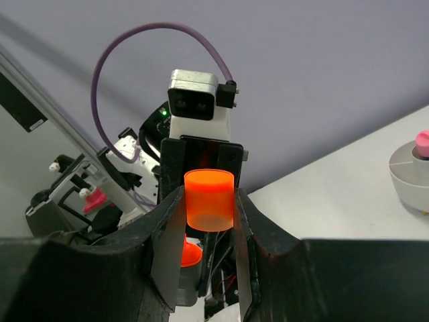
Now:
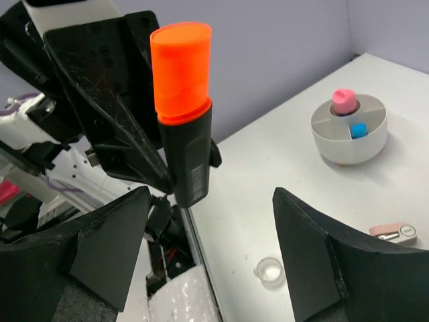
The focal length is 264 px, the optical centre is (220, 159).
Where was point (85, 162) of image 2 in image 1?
hidden
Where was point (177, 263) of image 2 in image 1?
[236, 291]
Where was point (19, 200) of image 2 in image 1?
[105, 208]
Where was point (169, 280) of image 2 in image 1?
[226, 306]
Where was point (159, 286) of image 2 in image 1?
[217, 311]
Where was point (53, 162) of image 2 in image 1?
[140, 180]
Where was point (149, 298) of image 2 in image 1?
[205, 319]
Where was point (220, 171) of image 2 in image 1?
[284, 205]
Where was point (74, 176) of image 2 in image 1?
[154, 194]
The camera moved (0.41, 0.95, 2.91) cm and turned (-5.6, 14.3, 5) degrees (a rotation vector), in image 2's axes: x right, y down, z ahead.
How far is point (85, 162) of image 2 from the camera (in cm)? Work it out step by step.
Match in image 1: hidden, so can't triangulate
Depth by eye ≈ 52.3 cm
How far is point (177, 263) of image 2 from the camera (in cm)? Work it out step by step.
Match in image 1: (236, 291)
Lens distortion: small
With the camera's turn undone = (236, 291) rotated by (5.6, -14.3, -5) degrees = (180, 262)
Disparity in x = 180 - 177 = 3 px, too small to triangulate
Depth by eye ≈ 60.0 cm
